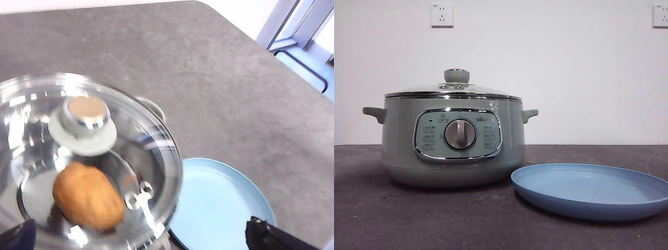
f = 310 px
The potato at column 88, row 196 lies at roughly 355 mm from the camera.
